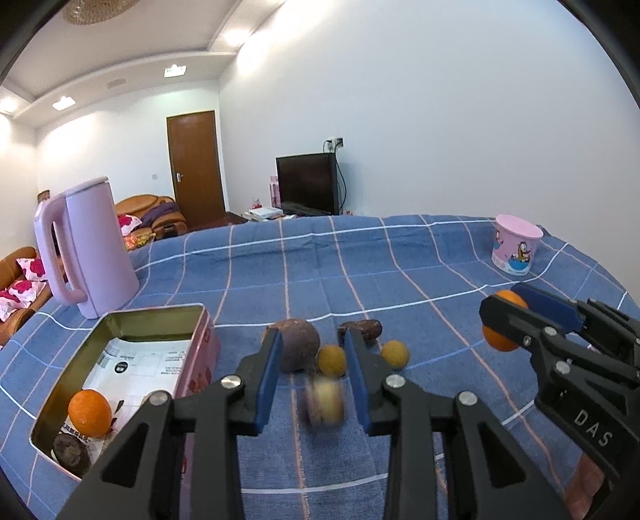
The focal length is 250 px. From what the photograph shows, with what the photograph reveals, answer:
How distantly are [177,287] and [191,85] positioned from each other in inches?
179.17

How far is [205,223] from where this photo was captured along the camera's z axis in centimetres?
399.4

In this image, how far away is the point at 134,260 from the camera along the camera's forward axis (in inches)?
15.73

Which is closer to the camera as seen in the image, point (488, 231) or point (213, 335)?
point (213, 335)

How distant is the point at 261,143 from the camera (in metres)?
2.490

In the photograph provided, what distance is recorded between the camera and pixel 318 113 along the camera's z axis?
1.612 metres

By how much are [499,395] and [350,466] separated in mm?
138

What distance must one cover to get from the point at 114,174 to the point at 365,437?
14.520ft

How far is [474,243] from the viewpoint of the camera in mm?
398

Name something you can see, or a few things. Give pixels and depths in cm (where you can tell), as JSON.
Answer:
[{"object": "open tin box", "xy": [120, 320], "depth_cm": 22.3}, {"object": "dark fruit", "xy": [72, 450]}, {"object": "small yellowish fruit", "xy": [325, 404], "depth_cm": 15.3}, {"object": "pink kettle", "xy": [92, 248]}, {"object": "big brown round fruit", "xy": [298, 346], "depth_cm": 18.9}]

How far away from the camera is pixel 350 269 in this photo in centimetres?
37.2

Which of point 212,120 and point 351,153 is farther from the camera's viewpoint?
point 212,120

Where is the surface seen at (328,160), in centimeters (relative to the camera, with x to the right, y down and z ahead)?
(10.2, -75.1, 149.9)

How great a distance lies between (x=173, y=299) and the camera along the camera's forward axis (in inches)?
12.67

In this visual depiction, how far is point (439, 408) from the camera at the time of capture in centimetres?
6.5

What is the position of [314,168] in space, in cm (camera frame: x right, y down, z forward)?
(0.7, -75.2, 164.4)

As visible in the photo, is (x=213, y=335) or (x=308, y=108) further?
(x=308, y=108)

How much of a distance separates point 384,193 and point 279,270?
1.239m
